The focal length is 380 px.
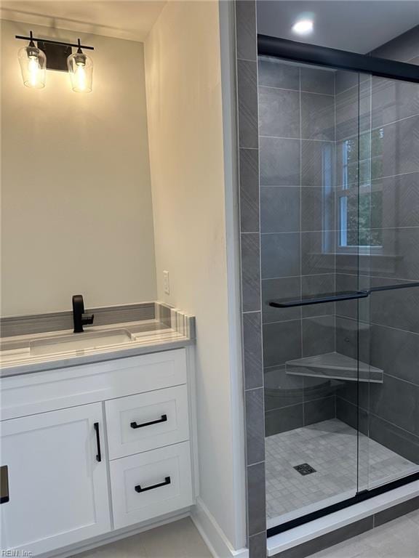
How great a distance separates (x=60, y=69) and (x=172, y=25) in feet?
2.14

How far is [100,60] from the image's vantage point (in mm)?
2047

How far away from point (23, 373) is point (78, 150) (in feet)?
3.97

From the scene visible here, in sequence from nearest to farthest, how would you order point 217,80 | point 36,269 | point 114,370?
point 217,80, point 114,370, point 36,269

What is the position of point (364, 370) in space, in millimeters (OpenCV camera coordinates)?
(883, 519, 2135)

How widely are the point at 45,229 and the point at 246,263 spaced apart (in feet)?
3.95

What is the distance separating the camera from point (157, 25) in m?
1.89

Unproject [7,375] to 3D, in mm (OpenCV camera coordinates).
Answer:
(-774, 370, 1439)

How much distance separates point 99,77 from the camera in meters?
2.05

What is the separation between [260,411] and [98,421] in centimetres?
69

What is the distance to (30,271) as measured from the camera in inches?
78.0

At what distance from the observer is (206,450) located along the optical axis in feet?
5.61

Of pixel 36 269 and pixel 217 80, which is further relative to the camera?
pixel 36 269

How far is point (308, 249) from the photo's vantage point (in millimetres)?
1888

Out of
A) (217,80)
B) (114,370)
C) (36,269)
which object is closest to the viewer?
(217,80)

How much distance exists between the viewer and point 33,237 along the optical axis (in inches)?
77.7

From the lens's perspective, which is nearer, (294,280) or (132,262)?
(294,280)

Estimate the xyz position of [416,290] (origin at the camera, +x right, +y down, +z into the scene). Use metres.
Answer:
(1.17, 0.07, 2.11)

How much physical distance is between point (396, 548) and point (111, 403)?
138 cm

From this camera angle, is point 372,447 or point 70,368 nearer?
point 70,368

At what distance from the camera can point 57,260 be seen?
6.66ft

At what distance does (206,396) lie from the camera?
166 cm

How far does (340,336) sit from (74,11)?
211 centimetres
